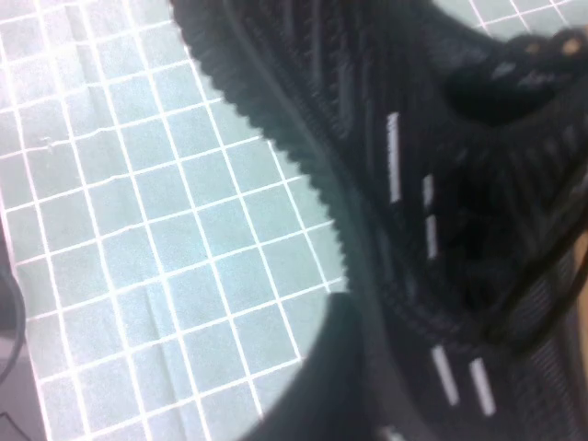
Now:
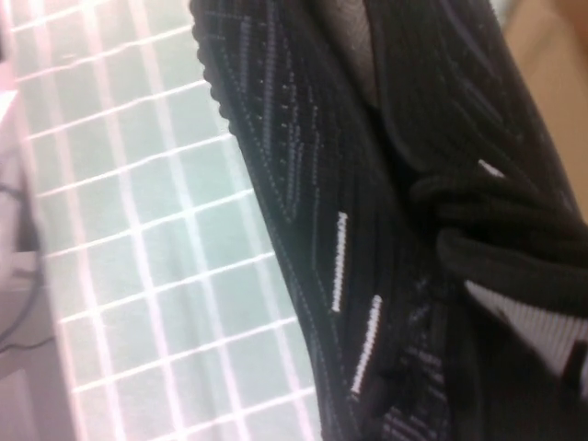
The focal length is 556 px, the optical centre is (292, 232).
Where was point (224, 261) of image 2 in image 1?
[197, 318]
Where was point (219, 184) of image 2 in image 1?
[190, 249]
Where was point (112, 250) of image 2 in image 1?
[90, 313]
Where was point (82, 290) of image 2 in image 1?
[60, 352]
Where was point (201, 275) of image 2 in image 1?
[176, 332]
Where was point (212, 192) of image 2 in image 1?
[183, 257]
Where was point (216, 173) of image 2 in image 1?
[187, 240]
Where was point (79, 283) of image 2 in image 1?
[57, 345]
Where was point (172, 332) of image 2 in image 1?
[150, 386]
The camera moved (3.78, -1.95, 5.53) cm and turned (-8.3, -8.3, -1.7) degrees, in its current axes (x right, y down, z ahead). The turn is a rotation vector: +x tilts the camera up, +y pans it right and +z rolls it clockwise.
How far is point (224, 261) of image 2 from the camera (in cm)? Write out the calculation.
In image 1: (197, 318)
Lens distortion: small
With the camera's turn undone = (197, 318) rotated by (8.3, 8.3, 1.7) degrees = (278, 234)
Parallax in x = 278 - 224 = 54 px
Pixels from centre = 278 - 292 = -14 px
Depth = (focal length × move right - pixels from centre × move ahead) / parallax = (556 × 3.78 - (-14) × 5.53) / 54 = (2101.68 - (-77.42)) / 54 = 2179.1 / 54 = 40.4 cm
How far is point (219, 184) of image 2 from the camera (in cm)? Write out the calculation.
In image 1: (190, 249)
Lens distortion: small
With the camera's turn undone = (190, 249) rotated by (8.3, 8.3, 1.7) degrees = (272, 167)
Parallax in x = 272 - 219 = 53 px
Pixels from centre = 272 - 292 = -20 px
Depth = (focal length × move right - pixels from centre × move ahead) / parallax = (556 × 3.78 - (-20) × 5.53) / 53 = (2101.68 - (-110.6)) / 53 = 2212.28 / 53 = 41.7 cm
